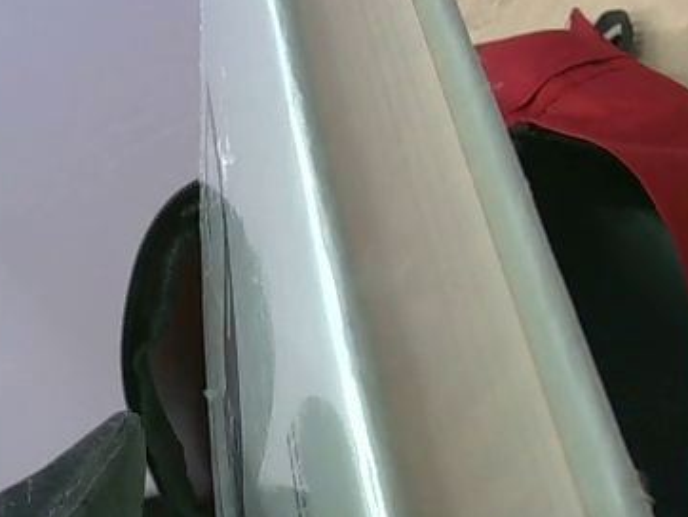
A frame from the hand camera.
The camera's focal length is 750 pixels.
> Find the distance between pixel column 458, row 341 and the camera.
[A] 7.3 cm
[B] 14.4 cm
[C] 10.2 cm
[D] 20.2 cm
A
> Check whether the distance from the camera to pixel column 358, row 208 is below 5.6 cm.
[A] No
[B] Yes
A
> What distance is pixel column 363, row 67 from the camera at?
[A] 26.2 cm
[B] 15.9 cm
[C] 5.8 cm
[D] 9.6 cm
D
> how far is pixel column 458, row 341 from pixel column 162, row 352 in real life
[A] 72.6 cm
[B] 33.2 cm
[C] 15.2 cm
C
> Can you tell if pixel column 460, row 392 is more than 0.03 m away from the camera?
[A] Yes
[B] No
A
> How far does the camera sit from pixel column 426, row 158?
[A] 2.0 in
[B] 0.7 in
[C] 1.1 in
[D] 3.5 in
D
